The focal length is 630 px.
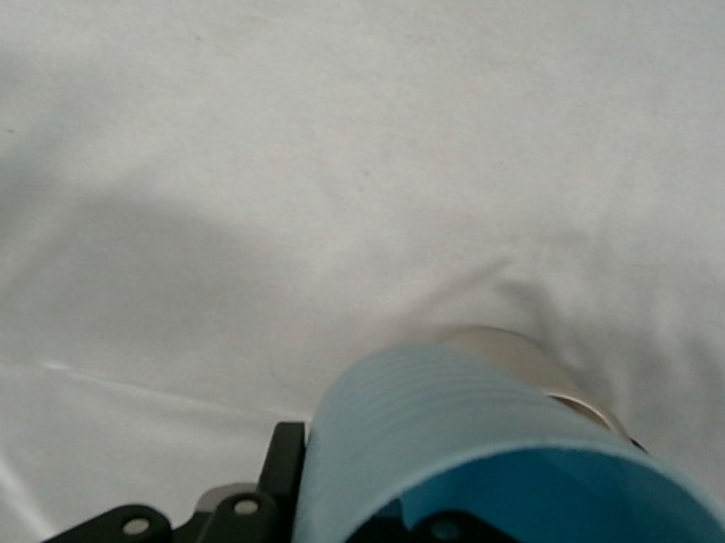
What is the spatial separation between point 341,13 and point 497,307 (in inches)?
6.72

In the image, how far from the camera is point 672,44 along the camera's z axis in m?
0.313

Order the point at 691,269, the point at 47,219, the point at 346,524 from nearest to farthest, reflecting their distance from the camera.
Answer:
the point at 346,524
the point at 47,219
the point at 691,269

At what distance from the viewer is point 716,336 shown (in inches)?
13.93

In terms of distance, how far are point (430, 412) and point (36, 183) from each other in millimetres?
257

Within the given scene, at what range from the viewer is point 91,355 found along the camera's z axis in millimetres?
328

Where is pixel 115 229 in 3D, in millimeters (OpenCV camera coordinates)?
(-125, -21, 313)

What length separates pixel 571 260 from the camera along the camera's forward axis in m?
0.337

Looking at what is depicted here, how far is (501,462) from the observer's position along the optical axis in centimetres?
18.6

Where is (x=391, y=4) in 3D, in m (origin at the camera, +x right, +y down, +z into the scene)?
(0.014, -0.129, 0.297)

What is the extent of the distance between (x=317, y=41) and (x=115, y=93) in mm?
101

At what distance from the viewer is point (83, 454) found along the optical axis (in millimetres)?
342

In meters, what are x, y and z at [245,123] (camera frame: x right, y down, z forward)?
(-0.058, -0.073, 0.306)

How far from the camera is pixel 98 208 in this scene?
310 mm

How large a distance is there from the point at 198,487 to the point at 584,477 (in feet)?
0.799

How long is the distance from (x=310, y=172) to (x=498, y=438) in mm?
224

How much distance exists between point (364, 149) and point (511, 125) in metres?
0.076

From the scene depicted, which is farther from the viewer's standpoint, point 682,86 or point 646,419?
point 646,419

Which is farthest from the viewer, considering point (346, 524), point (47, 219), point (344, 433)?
point (47, 219)

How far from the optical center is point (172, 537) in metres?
0.113

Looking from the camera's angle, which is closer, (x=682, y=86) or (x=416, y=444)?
(x=416, y=444)

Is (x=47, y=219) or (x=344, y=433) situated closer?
(x=344, y=433)

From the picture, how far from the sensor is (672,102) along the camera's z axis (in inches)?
12.60
